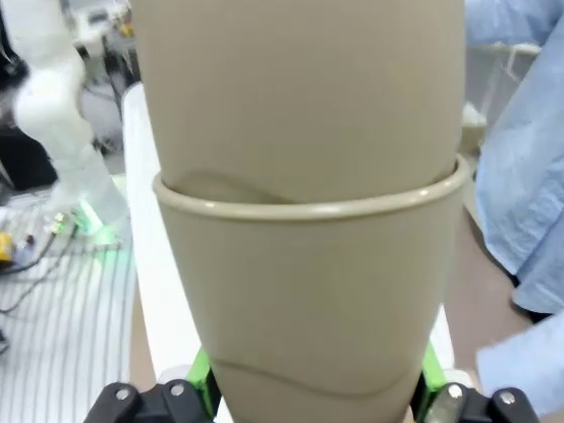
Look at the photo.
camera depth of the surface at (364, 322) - 7 cm
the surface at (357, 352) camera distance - 7 cm
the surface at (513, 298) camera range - 49 cm
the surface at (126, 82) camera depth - 214 cm
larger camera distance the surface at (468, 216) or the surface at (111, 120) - the surface at (111, 120)
